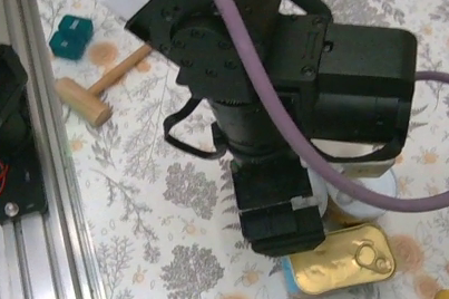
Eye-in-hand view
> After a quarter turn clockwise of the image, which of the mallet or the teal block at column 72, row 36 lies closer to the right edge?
the teal block
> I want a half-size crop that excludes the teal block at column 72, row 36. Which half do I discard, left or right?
left
